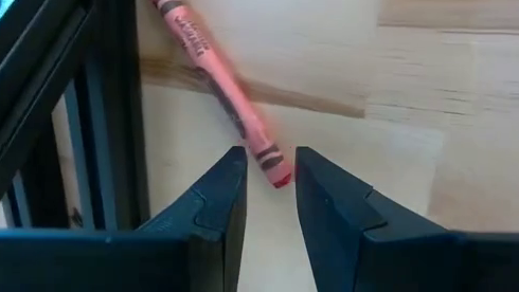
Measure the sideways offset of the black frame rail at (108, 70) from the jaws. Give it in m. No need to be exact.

Left: 0.06 metres.

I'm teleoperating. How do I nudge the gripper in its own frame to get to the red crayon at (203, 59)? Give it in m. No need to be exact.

Left: 0.02 metres / up: 0.03 metres / forward: 0.02 metres.

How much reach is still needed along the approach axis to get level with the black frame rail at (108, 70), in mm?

20 millimetres.

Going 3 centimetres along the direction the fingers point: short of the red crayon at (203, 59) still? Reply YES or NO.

NO.

